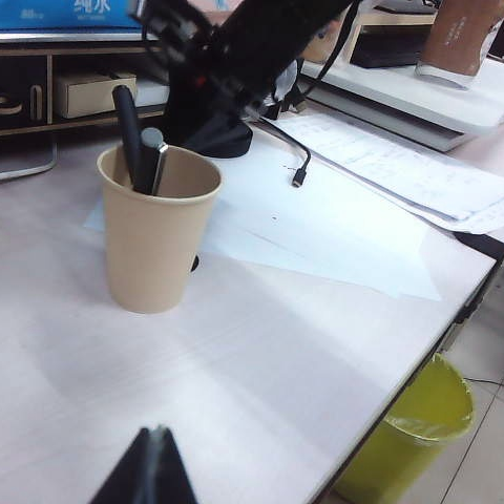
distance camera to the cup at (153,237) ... 27.4 cm.
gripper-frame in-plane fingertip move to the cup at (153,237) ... Left by 2.2 cm and down by 4.6 cm.
